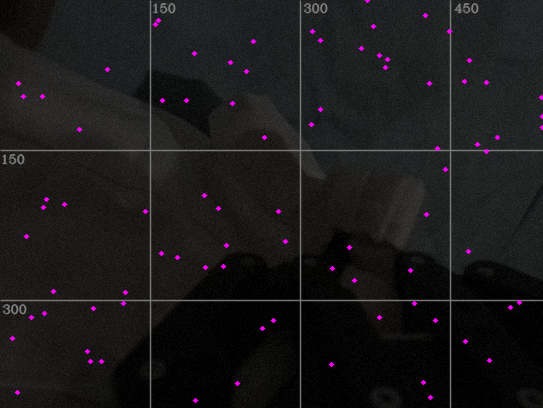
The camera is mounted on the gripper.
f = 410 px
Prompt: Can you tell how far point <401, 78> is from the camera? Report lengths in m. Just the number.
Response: 0.408

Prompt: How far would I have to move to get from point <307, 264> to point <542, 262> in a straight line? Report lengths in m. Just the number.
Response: 0.877

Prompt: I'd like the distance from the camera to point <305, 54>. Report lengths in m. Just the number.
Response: 0.345

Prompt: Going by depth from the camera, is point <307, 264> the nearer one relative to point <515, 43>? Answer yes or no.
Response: Yes.

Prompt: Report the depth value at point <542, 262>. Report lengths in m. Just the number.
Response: 0.816

